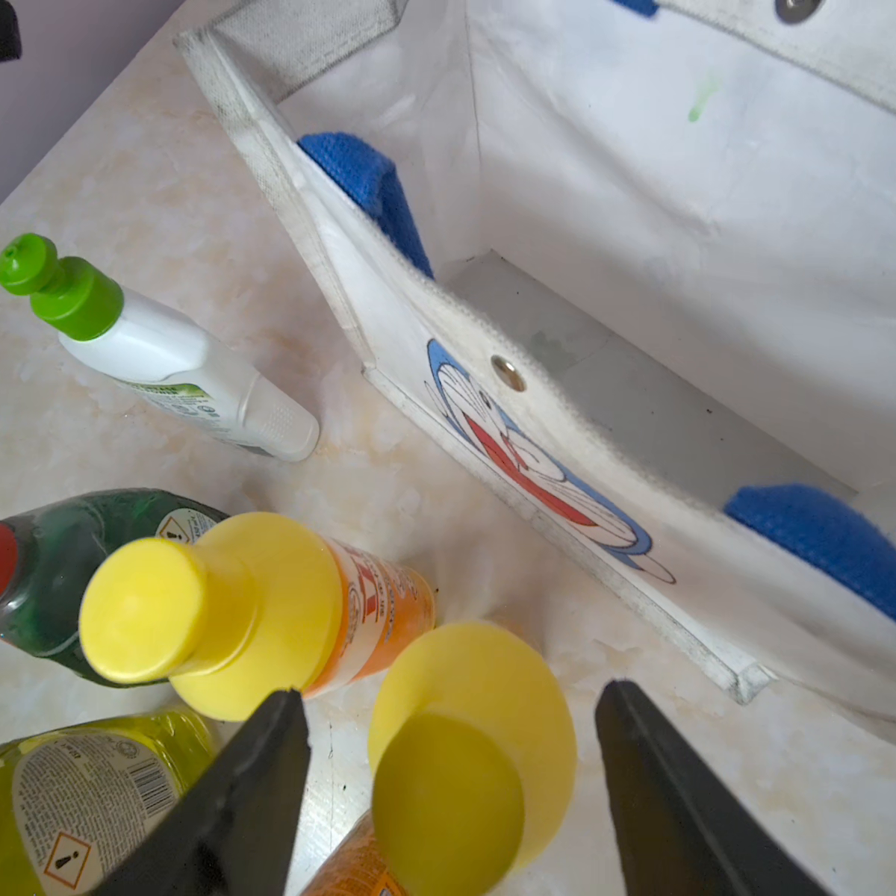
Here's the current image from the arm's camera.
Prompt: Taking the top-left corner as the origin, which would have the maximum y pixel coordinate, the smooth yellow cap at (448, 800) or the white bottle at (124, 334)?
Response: The smooth yellow cap

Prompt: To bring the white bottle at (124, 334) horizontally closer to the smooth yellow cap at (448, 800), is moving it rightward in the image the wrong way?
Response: No

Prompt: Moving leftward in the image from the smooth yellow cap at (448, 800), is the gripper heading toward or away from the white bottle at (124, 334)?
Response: Toward

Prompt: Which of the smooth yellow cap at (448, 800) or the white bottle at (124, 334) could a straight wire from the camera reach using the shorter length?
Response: The smooth yellow cap

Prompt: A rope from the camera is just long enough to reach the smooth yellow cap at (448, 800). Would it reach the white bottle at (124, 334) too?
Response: No

